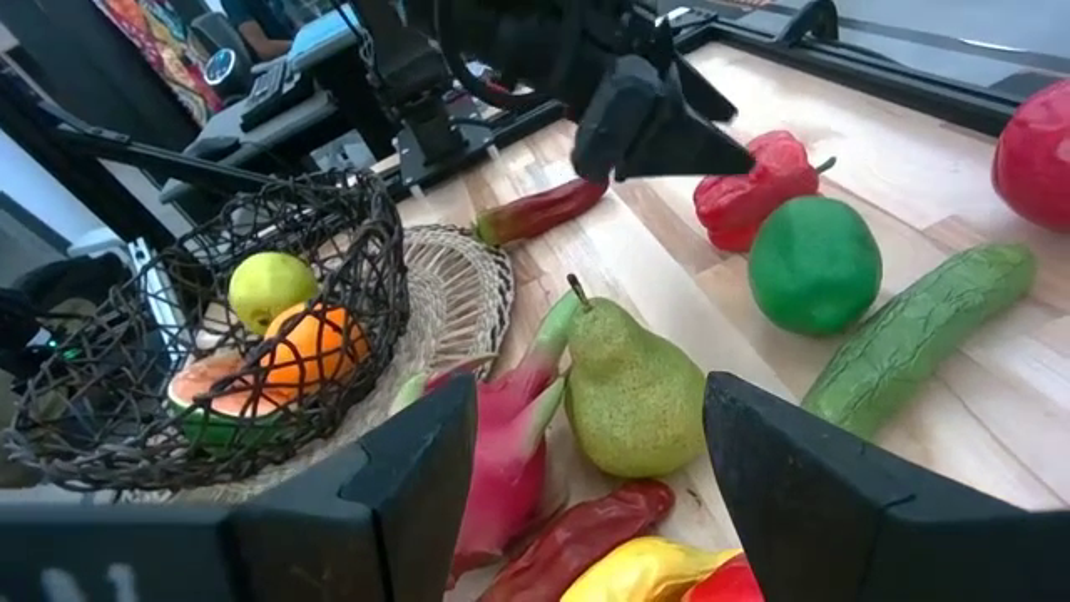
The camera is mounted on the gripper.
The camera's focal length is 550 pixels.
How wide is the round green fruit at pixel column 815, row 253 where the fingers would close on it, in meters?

Maybe 0.071 m.

